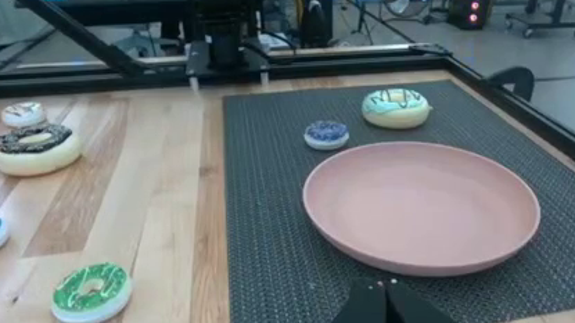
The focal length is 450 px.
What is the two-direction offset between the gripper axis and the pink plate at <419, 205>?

6.0cm right and 7.4cm down

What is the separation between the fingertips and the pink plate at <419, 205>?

30.3cm

